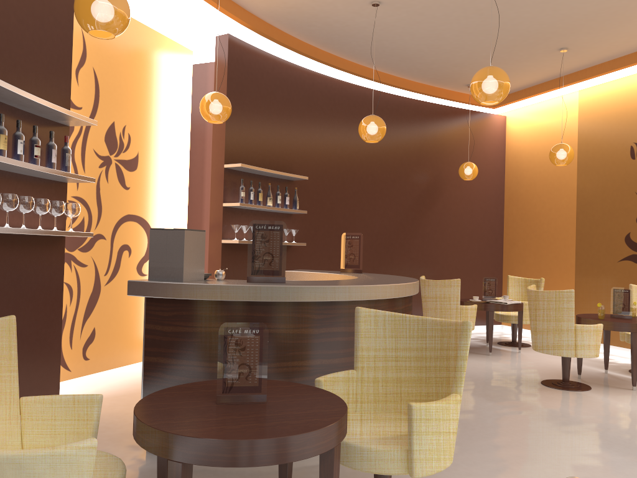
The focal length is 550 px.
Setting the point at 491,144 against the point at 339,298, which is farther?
the point at 491,144

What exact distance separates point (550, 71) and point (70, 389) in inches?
291

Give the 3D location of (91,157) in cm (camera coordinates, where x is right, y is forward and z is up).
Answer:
(-228, 554, 81)

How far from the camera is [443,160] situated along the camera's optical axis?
9.18 metres

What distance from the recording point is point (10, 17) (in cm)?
370

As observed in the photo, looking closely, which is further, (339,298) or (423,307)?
(423,307)

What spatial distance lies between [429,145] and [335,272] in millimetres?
4267

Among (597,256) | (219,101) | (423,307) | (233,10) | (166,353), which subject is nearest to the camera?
(166,353)

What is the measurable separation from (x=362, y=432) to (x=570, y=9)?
5378mm

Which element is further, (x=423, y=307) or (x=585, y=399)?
(x=423, y=307)

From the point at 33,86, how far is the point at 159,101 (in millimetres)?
2554

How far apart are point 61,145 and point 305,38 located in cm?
376

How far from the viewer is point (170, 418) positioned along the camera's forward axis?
6.81 ft

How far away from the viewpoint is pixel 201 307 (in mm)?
3443

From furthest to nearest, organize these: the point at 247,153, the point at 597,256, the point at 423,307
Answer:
the point at 597,256 > the point at 423,307 > the point at 247,153

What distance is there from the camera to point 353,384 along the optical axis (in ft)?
9.82

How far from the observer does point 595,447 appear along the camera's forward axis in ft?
12.7

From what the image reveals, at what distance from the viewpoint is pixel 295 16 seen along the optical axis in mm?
6343

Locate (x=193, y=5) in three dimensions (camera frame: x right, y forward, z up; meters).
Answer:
(-1.32, 5.84, 2.47)

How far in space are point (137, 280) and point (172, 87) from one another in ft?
12.5

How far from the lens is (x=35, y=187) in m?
3.99

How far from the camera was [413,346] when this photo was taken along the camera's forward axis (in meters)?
2.99

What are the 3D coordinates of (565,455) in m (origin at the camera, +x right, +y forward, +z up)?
(1.66, 3.70, -1.45)
